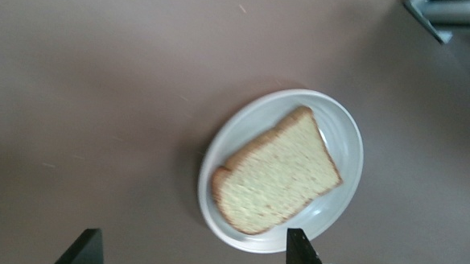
Can you confirm the jaws are lined up with the plate located at 263,113 to within 0.03 m?

no

Find the left/right offset of the bread relative to the tips of the gripper.

Looks like 0.09 m to the right.

Moving forward 0.08 m along where it's aimed, does the hand stay short of the plate located at 263,113?

yes

How much approach distance remains between the fingertips and the bread?

0.20 m in the pointing direction.

